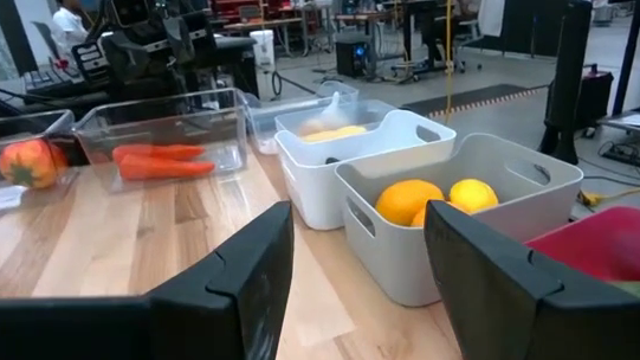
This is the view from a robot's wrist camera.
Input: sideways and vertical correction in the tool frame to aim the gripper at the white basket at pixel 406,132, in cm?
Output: It's 10.5 cm to the right and 10.4 cm down in the gripper's frame.
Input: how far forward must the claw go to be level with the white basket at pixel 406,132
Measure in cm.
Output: About 41.9 cm.
